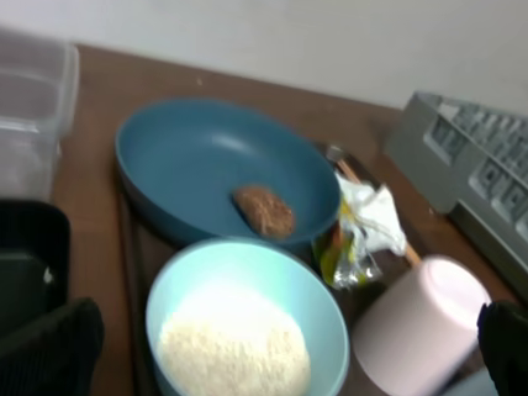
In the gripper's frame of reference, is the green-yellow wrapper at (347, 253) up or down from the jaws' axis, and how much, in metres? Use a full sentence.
The up/down move of the end effector in its own frame that lines it up with the green-yellow wrapper at (347, 253) is 0.115 m down.
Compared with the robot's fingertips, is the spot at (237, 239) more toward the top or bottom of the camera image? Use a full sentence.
The spot at (237, 239) is nearer the top of the camera image than the robot's fingertips.
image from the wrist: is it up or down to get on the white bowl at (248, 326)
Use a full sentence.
Aiming the end effector at the white bowl at (248, 326) requires, in the camera image, a move down.
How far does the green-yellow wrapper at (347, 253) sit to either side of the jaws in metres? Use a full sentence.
The arm's lateral step to align the jaws with the green-yellow wrapper at (347, 253) is 0.041 m right.
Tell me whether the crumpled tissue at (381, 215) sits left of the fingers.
No
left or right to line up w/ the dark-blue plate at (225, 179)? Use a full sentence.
Aligning the TCP with the dark-blue plate at (225, 179) requires a shift to the left.
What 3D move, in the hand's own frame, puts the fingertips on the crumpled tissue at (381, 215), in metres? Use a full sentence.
The TCP reaches the crumpled tissue at (381, 215) after a tool-frame translation of 0.090 m right, 0.142 m down and 0.284 m forward.
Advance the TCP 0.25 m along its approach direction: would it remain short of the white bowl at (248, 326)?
No
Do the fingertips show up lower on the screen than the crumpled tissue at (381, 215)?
Yes.
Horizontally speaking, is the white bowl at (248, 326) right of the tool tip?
No
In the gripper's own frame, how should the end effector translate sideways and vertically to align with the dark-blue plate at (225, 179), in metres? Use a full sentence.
To center the dark-blue plate at (225, 179) on the tool axis, the gripper moves 0.068 m left and 0.102 m down.
